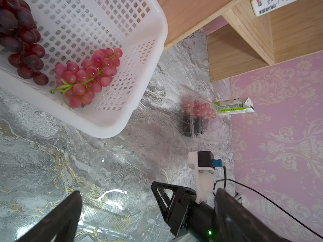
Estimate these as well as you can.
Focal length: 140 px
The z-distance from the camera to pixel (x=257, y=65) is 0.508m.
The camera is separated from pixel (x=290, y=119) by 0.670m.
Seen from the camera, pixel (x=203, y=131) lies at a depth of 0.517m.
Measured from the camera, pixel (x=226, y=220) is 0.087m away.
